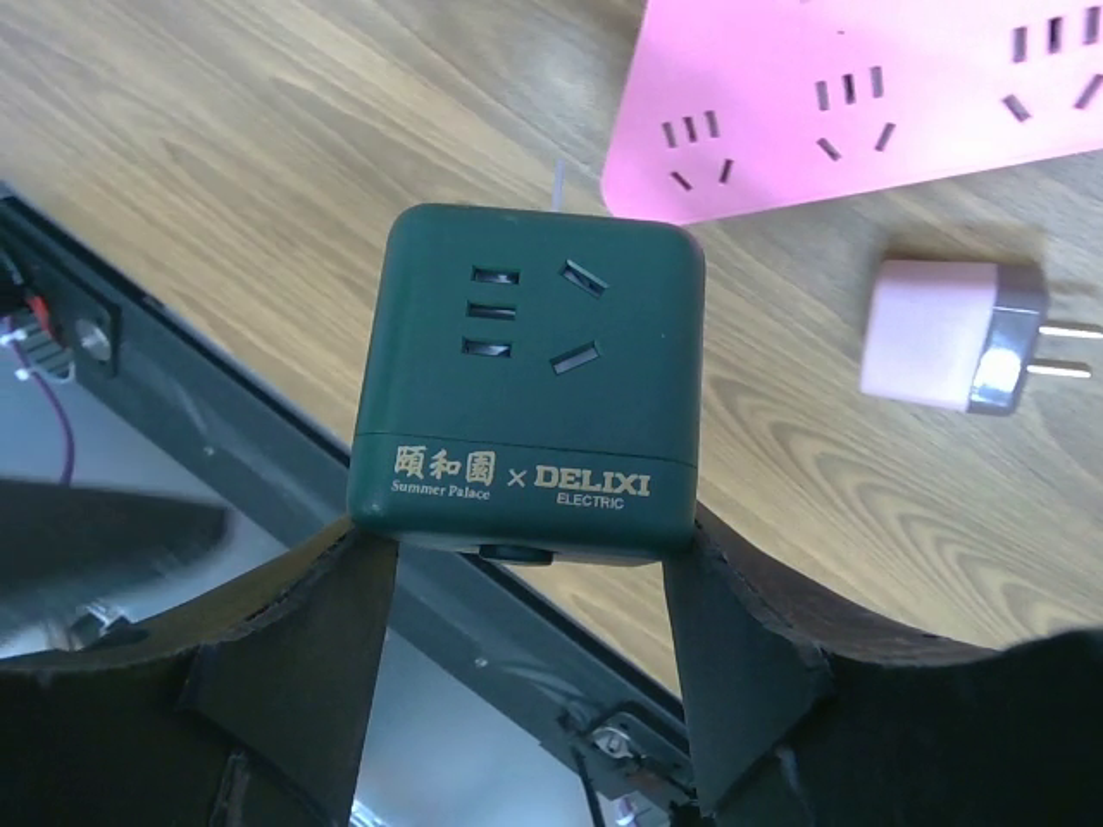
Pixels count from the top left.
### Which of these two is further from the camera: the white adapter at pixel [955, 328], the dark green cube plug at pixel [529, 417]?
The white adapter.

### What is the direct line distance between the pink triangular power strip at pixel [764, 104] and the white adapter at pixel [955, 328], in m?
Approximately 0.084m.

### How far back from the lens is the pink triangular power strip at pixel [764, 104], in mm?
Approximately 177mm.

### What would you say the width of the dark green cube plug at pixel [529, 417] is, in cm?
Approximately 5.5cm.

